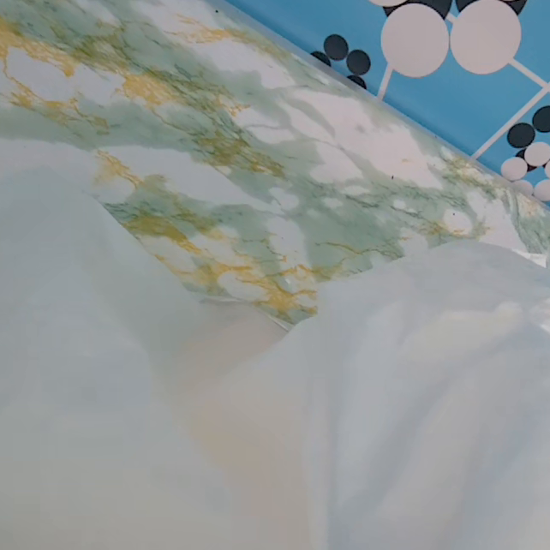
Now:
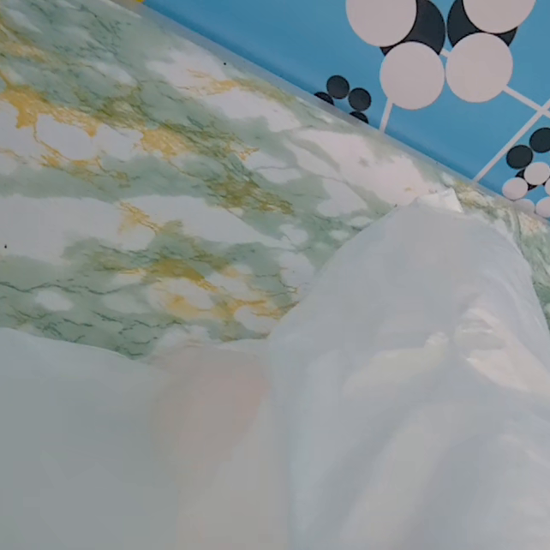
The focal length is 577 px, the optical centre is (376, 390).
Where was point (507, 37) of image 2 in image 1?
[517, 5]
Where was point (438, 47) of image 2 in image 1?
[444, 11]
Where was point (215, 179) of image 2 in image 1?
[202, 134]
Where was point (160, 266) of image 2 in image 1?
[139, 222]
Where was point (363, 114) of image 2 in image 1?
[361, 78]
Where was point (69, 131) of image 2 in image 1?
[44, 69]
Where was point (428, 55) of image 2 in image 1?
[433, 19]
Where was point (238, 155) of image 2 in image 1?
[228, 110]
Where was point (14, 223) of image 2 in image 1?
out of view
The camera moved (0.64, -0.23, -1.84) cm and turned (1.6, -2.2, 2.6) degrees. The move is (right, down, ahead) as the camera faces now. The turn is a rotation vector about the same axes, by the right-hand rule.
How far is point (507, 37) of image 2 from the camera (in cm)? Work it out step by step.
Same point in image 1: (517, 5)
Lens distortion: small, but non-square pixels can throw off triangulation
Depth: about 45.6 cm
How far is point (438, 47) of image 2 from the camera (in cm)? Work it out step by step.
Same point in image 1: (444, 11)
Lens distortion: small, but non-square pixels can throw off triangulation
Depth: about 46.8 cm
